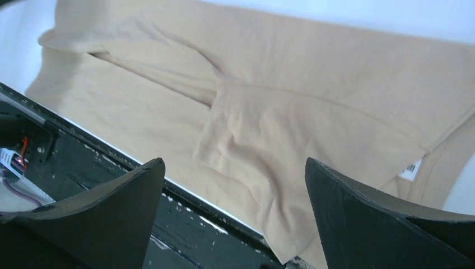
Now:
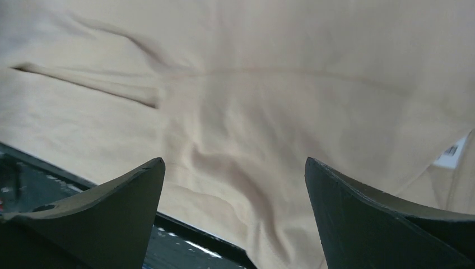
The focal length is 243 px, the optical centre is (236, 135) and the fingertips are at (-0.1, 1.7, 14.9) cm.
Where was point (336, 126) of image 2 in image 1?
[339, 139]
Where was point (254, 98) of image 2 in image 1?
[285, 110]
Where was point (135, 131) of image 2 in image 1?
[183, 119]
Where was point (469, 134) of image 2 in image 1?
[423, 158]
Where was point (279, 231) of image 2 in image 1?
[285, 208]
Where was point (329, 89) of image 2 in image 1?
[338, 113]
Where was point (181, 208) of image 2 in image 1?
[204, 186]
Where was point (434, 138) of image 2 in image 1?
[401, 157]
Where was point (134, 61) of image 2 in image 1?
[199, 68]
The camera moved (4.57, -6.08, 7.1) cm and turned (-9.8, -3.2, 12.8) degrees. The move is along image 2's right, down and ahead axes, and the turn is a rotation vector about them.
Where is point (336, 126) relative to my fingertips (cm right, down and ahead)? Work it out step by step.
In image 1: (339, 139)
Lens distortion: small
With the camera's turn undone = (339, 139) rotated by (9.8, 3.2, -12.8) degrees = (351, 71)
Shift in y = 71 - 126 = -55 px
Pixels from centre = 71 - 135 = -64 px
Depth = (focal length * move down - pixels from centre * move ahead) / shift = (243 * (-6.08) - (-64) * 7.1) / (-55) = (-1477.44 - (-454.4)) / (-55) = -1023.04 / (-55) = 18.6 cm
Right of the camera = (x - centre x) * depth / focal length = (336 - 236) * 18.6 / 243 = 7.7 cm
Down from the camera = (y - centre y) * depth / focal length = (126 - 135) * 18.6 / 243 = -0.7 cm
Offset = (right, down, depth) - fingertips = (7.7, -0.7, 18.6) - (-0.1, 1.7, 14.9) = (7.8, -2.4, 3.7) cm
Would the fingertips close on that exact spot? no
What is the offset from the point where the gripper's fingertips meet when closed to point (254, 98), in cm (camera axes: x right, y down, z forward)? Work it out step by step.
In image 1: (285, 110)
Lens distortion: small
With the camera's turn undone = (285, 110) rotated by (9.8, 3.2, -12.8) degrees = (289, 54)
Shift in y = 54 - 98 = -44 px
Pixels from centre = 54 - 135 = -81 px
Depth = (focal length * move down - pixels from centre * move ahead) / shift = (243 * (-6.08) - (-81) * 7.1) / (-44) = (-1477.44 - (-575.1)) / (-44) = -902.34 / (-44) = 20.5 cm
Right of the camera = (x - centre x) * depth / focal length = (254 - 236) * 20.5 / 243 = 1.5 cm
Down from the camera = (y - centre y) * depth / focal length = (98 - 135) * 20.5 / 243 = -3.1 cm
Offset = (right, down, depth) - fingertips = (1.5, -3.1, 20.5) - (-0.1, 1.7, 14.9) = (1.6, -4.8, 5.6) cm
Would the fingertips close on that exact spot? no
